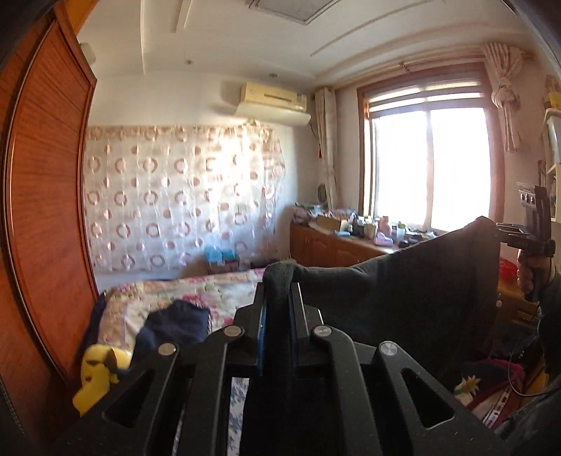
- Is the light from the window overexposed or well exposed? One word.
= Overexposed
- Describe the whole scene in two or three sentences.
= It's a bedroom with a floral-covered bed, a patterned curtain on the back wall and a bright window on the right above a cluttered wooden counter. The gripper in the foreground is up against a dark piece of cloth, which is stretched out to the right. A hand at the right edge is holding another device near the far end of the cloth.
- I want to know how far the navy garment at [175, 326] is from the floral bed at [168, 294]. Give it in meters. A rough figure will do.
= 0.9
- camera distance: the floral bed at [168, 294] less than point [357, 159]? (yes/no)
= yes
- between the navy garment at [175, 326] and point [312, 229] which is further from camera
= point [312, 229]
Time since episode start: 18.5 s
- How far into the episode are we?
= 18.5 s in
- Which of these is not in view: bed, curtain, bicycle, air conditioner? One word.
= Bicycle
